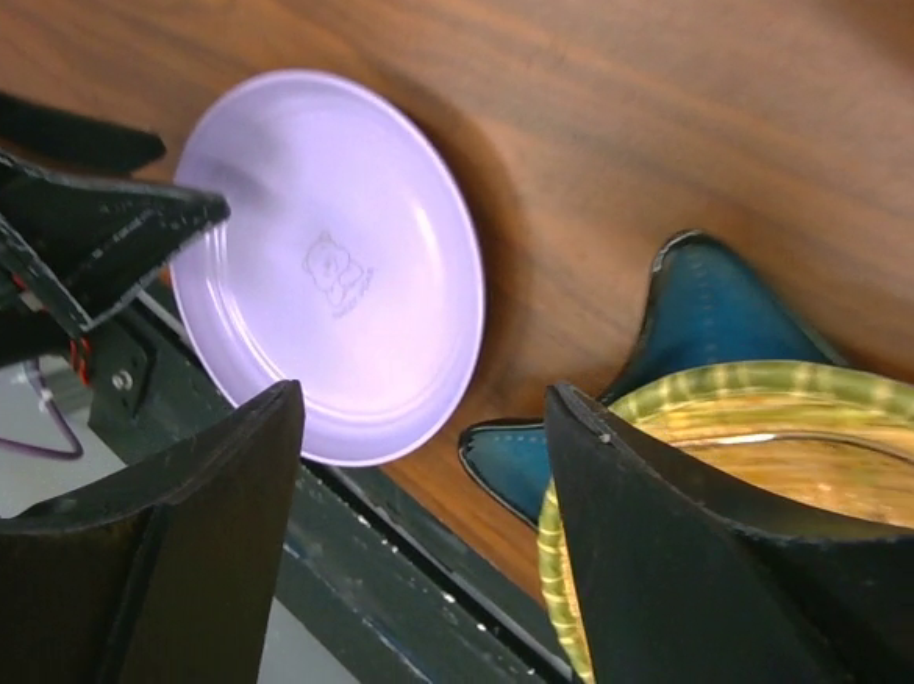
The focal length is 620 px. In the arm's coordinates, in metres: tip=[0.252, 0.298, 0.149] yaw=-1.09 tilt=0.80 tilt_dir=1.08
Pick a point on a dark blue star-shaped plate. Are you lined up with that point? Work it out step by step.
Dark blue star-shaped plate: at (703, 302)
Spot straight below the gripper: (582, 294)
Gap right in the image ≈ 0.052 m
Gap up in the image ≈ 0.009 m
Image right, in the arm's axes = (cos(yaw), sin(yaw)) = (cos(-1.09), sin(-1.09)) = (0.462, -0.887)
Image up, in the arm's axes = (-sin(yaw), cos(yaw)) = (0.887, 0.462)
Move = gap right × image right + gap up × image up = 0.052 × (0.462, -0.887) + 0.009 × (0.887, 0.462) = (0.032, -0.042) m
Target = tip + move = (0.252, 0.298) + (0.032, -0.042) = (0.284, 0.256) m
Length of the move = √(0.032² + (-0.042)²) = 0.053 m
Lined up (within 0.02 m)? 0.053 ≥ 0.02, so no
